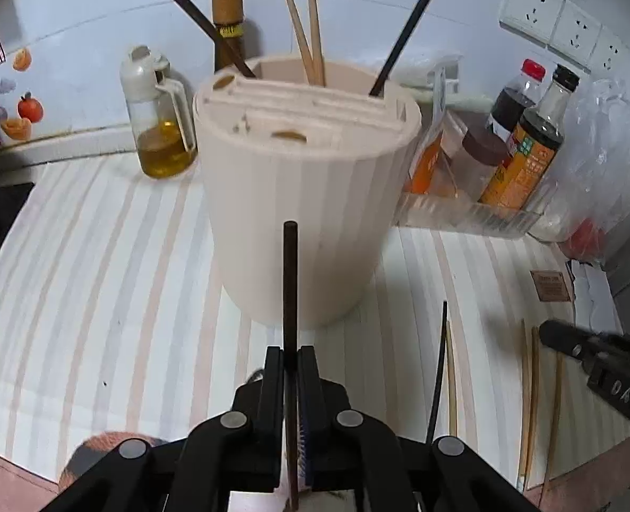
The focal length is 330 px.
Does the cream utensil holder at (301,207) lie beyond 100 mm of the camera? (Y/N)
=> Y.
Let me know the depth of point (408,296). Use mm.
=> 332
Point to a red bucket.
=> Not in the image.
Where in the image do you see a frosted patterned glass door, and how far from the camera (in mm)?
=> Frosted patterned glass door not visible.
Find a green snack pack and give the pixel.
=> Not found.
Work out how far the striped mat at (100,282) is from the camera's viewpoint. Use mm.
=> 305
